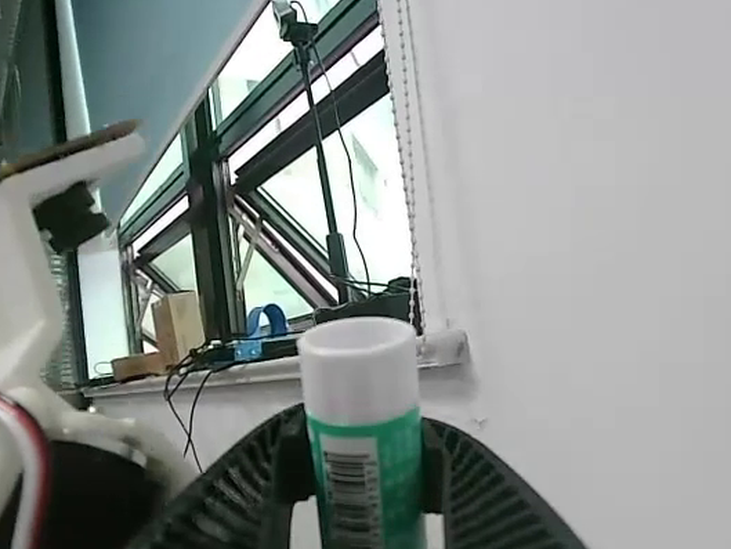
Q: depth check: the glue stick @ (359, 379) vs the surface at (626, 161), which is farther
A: surface at (626, 161)
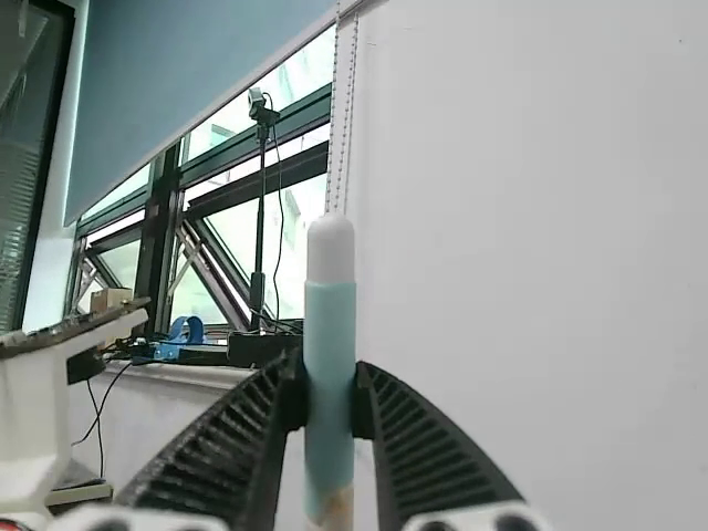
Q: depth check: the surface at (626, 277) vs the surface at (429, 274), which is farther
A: surface at (429, 274)
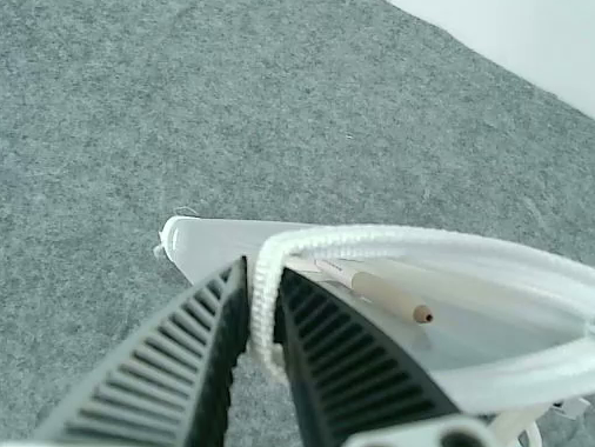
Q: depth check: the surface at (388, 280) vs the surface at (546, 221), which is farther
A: surface at (546, 221)
